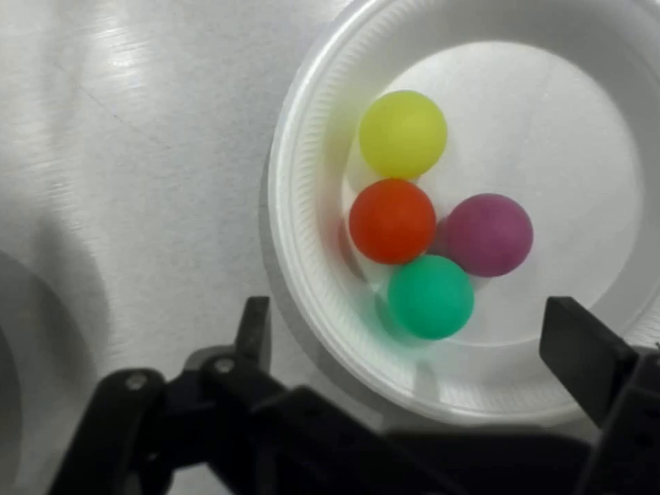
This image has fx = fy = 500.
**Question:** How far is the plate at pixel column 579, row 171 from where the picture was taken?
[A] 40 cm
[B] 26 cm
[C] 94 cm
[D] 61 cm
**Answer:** [B] 26 cm

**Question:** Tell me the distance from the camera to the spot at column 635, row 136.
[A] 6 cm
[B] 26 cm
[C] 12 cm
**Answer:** [B] 26 cm

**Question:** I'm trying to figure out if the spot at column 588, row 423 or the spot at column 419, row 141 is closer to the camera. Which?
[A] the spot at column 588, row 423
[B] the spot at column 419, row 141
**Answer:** [B] the spot at column 419, row 141

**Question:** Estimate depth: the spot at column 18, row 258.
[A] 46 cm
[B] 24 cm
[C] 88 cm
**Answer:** [B] 24 cm

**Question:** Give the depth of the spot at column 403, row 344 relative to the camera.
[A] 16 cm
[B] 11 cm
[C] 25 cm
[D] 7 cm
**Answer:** [C] 25 cm

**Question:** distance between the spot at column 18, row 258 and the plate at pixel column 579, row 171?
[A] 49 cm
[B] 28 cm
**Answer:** [B] 28 cm

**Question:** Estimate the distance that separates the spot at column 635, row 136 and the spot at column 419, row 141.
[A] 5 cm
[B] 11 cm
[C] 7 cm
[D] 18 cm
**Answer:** [B] 11 cm

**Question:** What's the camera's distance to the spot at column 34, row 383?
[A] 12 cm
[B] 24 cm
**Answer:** [B] 24 cm

